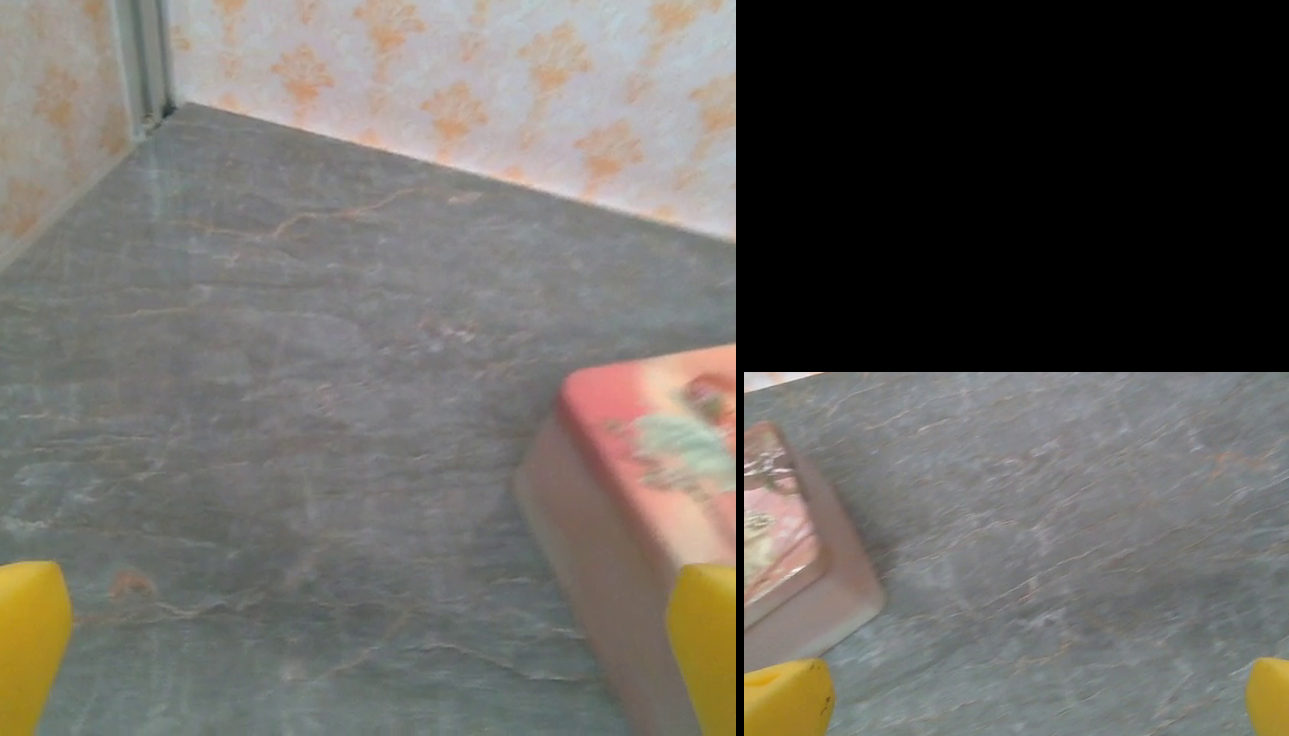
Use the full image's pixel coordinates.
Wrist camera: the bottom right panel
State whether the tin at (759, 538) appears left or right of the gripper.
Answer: left
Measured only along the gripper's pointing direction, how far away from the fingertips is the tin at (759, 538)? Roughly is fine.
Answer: ~17 cm
